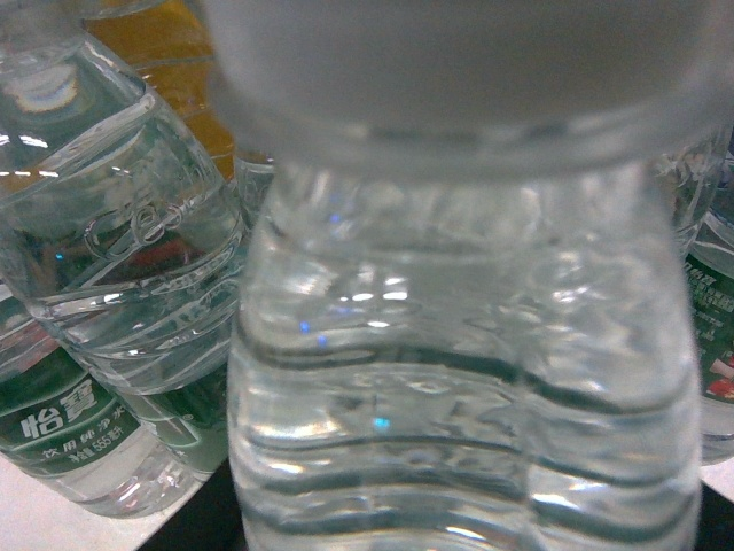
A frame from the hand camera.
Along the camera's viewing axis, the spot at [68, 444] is 16.6 cm out.
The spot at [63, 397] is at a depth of 15.5 cm.
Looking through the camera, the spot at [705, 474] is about 19.2 cm away.
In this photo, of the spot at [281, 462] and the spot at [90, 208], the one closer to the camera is the spot at [281, 462].
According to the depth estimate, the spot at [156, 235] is 11.4 cm from the camera.
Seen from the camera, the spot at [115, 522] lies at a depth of 22.3 cm.
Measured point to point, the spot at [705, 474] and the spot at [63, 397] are 25.2 cm apart.
